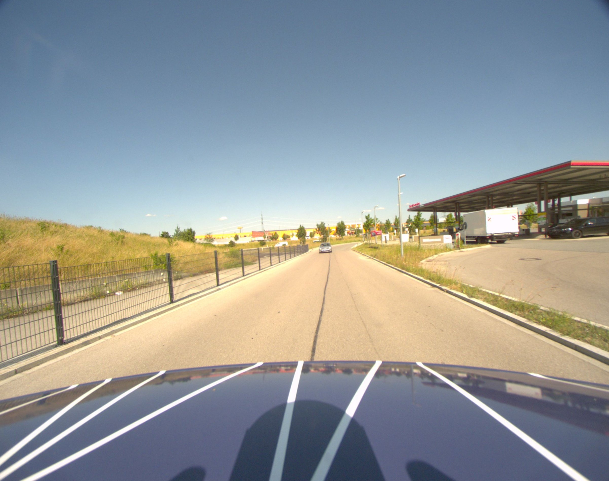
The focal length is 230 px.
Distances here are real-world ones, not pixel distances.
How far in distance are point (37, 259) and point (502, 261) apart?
24195mm

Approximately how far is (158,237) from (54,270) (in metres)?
16.0

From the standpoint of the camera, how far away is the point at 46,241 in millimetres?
13888

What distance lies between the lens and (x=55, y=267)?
1126cm

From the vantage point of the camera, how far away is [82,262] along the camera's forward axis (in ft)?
41.8

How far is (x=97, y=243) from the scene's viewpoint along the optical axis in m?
17.3

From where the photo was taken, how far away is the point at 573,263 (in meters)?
10.2

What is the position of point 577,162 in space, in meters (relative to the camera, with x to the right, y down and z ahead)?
(21.56, -6.13, 18.67)

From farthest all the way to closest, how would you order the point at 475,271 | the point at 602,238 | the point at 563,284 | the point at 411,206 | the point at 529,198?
the point at 411,206 → the point at 529,198 → the point at 602,238 → the point at 475,271 → the point at 563,284

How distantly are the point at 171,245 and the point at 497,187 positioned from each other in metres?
35.9

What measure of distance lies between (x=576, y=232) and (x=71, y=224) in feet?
153

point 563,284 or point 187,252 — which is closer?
point 563,284

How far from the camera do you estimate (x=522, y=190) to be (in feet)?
93.3

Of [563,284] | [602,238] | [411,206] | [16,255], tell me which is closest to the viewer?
[563,284]

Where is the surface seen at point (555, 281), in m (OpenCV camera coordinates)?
(8.03, 1.31, 7.45)

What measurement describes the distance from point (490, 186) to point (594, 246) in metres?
13.9

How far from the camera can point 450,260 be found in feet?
47.4

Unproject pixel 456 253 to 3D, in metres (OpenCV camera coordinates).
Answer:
(11.09, 0.98, 16.94)

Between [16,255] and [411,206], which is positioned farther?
[411,206]

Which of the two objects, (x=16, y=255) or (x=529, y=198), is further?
(x=529, y=198)

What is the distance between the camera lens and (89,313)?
6.63m

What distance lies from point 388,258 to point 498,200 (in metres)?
34.5

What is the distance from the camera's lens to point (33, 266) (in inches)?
438
